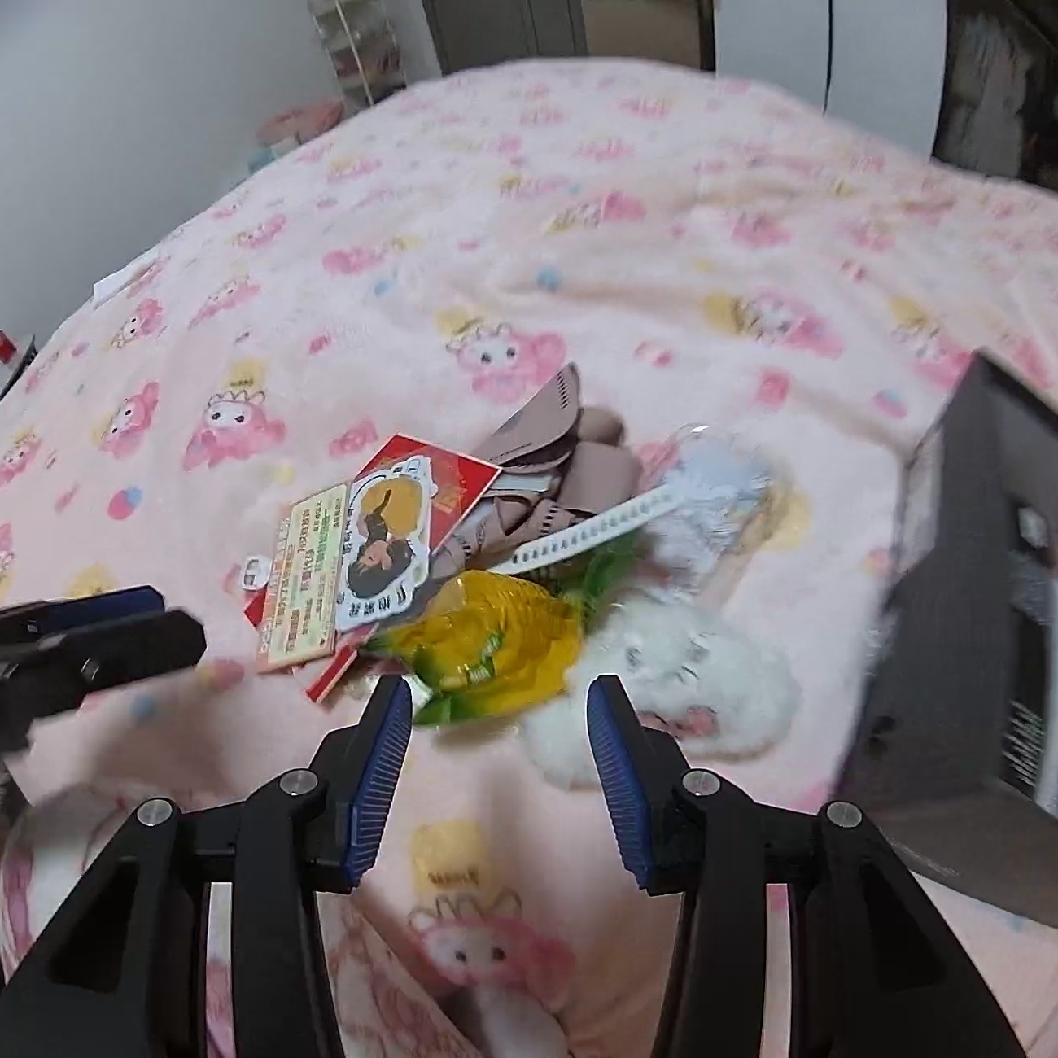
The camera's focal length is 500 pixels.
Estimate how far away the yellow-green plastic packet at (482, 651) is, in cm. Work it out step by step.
Physical size ≈ 6.3 cm
Endpoints: (426, 689), (566, 597)
Size in pixels = √((566 − 426)² + (689 − 597)²) = 168 px
Depth = focal length × physical size ÷ size in pixels = 500 × 6.3 ÷ 168 = 18.8 cm
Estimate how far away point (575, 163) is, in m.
0.444
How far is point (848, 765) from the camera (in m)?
0.155
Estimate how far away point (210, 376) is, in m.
0.326
